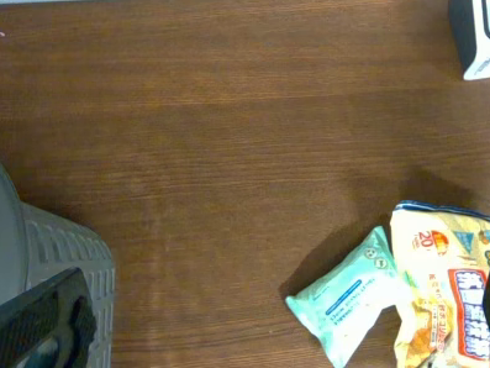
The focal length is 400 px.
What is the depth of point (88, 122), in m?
0.464
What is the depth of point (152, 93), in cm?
47.8
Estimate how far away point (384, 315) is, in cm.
44.2
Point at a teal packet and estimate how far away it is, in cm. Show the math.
Location: (336, 306)
Opposite edges: (314, 333), (395, 268)
Size in pixels = sqrt((395 - 314)^2 + (333 - 268)^2) = 104 px
True size ≈ 10.8 cm
Distance from the camera = focal length * true size / size in pixels = 400 * 10.8 / 104 = 41.5 cm
